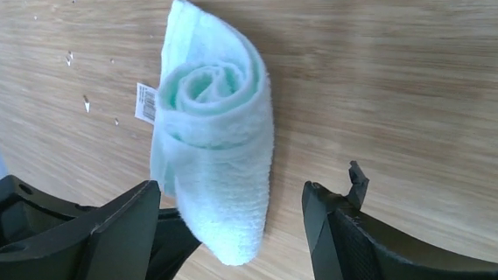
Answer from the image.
width of the towel at column 212, row 147: 0.065 metres
estimated depth of the towel at column 212, row 147: 0.166 metres
max dimension of the towel at column 212, row 147: 0.125 metres
